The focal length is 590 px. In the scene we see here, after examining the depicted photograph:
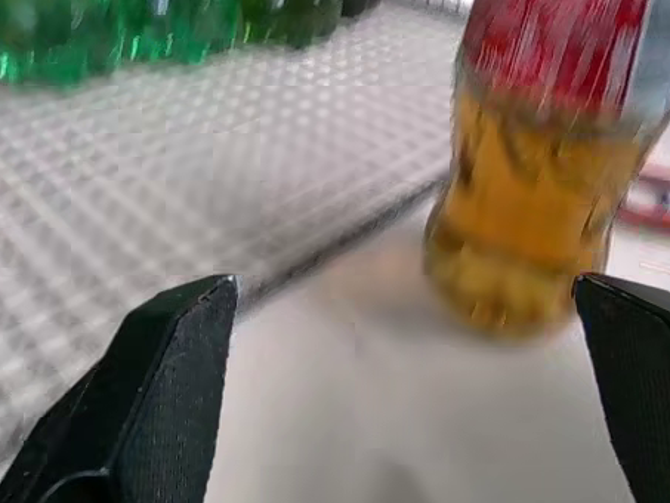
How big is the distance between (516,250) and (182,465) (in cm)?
12.1

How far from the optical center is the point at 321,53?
31.9cm

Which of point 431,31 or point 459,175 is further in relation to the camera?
point 431,31

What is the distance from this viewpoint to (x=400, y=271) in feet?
0.619

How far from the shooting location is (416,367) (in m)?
0.160

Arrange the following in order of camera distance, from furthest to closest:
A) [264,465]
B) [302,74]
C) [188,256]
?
[302,74], [188,256], [264,465]

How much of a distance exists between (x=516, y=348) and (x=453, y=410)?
1.20 inches

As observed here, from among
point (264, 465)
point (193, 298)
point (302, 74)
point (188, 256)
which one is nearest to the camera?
point (193, 298)

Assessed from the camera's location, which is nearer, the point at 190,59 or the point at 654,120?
the point at 654,120

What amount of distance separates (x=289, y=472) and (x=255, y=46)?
10.10 inches

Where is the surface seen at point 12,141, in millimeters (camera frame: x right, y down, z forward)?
(-130, -45, 238)

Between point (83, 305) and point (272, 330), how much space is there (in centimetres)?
5.5

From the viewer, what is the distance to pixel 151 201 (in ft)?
0.688

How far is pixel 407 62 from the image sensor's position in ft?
1.026

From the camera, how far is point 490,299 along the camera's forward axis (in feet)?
0.567

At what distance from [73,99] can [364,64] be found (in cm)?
14.4

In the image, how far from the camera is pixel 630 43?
125 millimetres

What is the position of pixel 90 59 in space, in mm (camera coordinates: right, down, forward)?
(-120, -94, 289)

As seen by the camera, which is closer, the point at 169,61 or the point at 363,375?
the point at 363,375

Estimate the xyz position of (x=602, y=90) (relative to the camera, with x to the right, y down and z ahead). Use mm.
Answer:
(62, -37, 132)

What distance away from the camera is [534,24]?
131 millimetres

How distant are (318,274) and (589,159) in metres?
0.086

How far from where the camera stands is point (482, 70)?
5.67 inches
